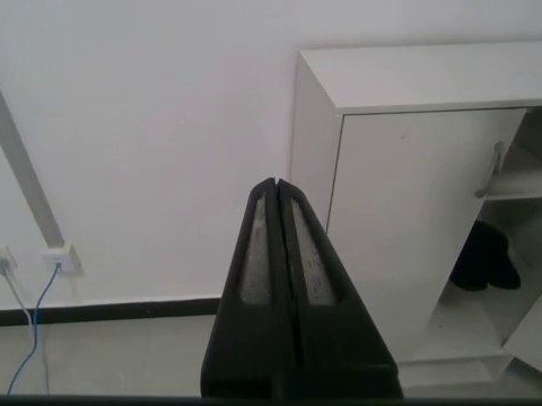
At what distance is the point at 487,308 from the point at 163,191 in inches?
37.92

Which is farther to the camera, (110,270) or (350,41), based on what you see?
(110,270)

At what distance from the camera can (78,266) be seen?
1029mm

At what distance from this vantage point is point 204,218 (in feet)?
3.23

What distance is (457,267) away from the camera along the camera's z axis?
35.33 inches

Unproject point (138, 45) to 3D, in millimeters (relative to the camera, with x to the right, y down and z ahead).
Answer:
(-264, -311, 714)

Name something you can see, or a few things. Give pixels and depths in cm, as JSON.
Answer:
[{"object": "shelf", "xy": [532, 187], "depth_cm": 77.8}, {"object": "handle", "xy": [496, 169], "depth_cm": 61.4}]

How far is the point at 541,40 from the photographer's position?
822mm

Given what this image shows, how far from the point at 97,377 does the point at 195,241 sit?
506 millimetres

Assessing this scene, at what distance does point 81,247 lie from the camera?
3.250 ft

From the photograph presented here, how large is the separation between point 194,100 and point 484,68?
1.801 feet

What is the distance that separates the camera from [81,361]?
3.527 feet

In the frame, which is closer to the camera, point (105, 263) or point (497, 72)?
point (497, 72)

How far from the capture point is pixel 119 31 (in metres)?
0.69

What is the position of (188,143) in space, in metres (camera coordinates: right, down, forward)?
(-0.195, -0.138, 0.851)

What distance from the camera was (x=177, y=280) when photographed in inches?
43.98

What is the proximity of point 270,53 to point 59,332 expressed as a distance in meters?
1.06

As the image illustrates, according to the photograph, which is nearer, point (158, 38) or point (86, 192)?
point (158, 38)
